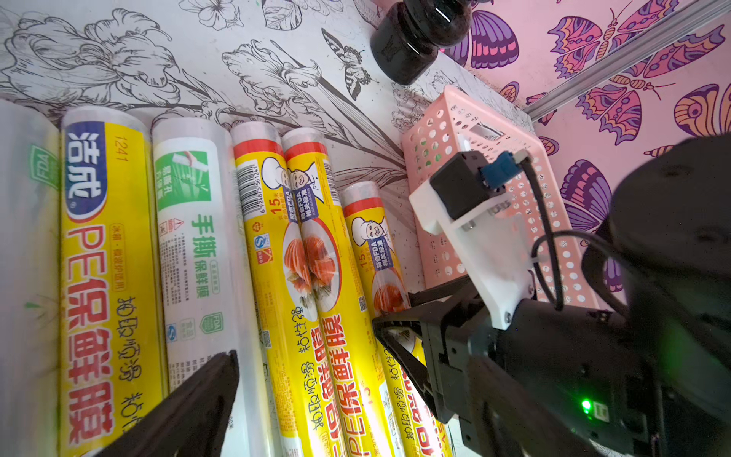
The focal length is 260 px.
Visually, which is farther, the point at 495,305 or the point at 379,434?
the point at 379,434

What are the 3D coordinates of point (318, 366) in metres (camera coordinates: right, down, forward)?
(-0.023, 0.088, 0.170)

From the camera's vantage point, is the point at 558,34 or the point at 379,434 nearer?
the point at 379,434

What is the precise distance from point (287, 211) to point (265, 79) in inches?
5.92

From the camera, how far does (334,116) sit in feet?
0.969

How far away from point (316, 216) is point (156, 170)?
105 millimetres

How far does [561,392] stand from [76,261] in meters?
0.236

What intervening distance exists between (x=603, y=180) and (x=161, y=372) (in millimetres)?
829

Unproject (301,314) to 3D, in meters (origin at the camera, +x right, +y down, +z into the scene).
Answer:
(-0.035, 0.057, 0.173)

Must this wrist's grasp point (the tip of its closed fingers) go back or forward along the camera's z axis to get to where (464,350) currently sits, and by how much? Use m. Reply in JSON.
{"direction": "forward", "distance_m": 0.034}

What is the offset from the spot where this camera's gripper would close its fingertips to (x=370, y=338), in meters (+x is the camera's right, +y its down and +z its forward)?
(0.013, 0.031, 0.100)

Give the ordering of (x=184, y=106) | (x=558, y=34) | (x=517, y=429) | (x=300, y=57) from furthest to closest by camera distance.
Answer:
(x=558, y=34), (x=300, y=57), (x=184, y=106), (x=517, y=429)

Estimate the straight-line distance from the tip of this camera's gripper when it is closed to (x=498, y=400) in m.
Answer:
0.048

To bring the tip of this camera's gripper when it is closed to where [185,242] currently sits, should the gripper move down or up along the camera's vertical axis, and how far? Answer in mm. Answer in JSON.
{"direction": "up", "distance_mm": 41}

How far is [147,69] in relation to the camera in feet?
0.658

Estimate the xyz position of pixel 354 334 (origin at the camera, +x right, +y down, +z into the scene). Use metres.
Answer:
(0.001, 0.076, 0.189)

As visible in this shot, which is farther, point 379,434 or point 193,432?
point 379,434

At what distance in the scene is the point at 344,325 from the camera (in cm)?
19.0

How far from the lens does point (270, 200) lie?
0.184 m

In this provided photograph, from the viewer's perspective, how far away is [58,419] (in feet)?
0.364

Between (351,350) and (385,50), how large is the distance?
0.361m

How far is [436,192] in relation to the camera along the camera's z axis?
0.144 m

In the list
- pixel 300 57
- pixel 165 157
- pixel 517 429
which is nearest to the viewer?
pixel 517 429

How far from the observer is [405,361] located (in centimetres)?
17.5

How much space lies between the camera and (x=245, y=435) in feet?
0.446

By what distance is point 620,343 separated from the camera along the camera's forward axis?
0.351 ft

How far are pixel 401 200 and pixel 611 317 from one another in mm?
219
